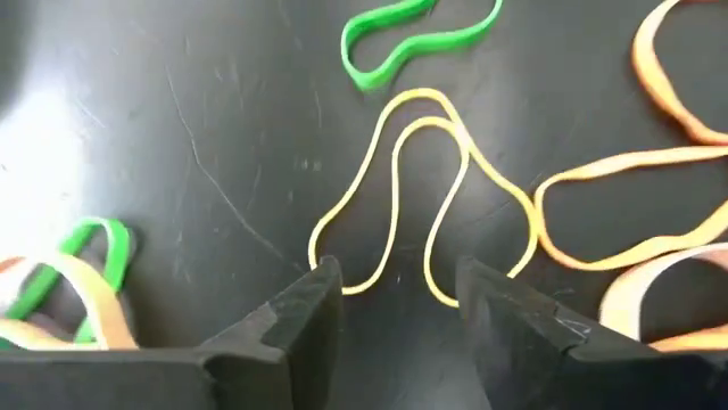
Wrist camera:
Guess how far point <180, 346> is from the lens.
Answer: Somewhere near 0.141 m.
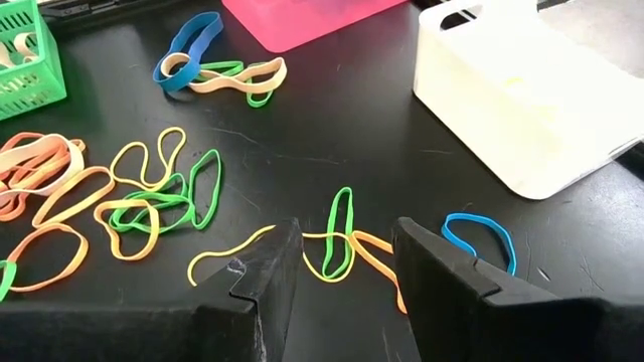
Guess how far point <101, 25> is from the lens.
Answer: Somewhere near 0.464 m.
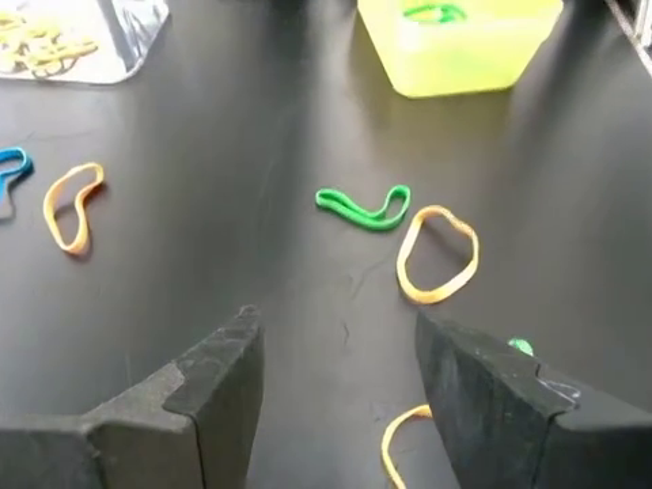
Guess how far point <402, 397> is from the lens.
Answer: Somewhere near 0.230 m.
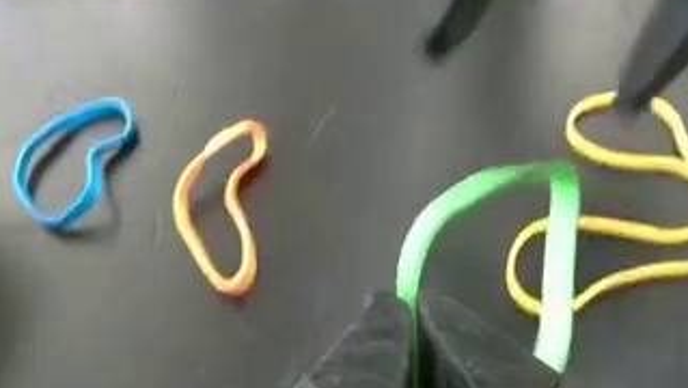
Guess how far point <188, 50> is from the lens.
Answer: Somewhere near 0.333 m.
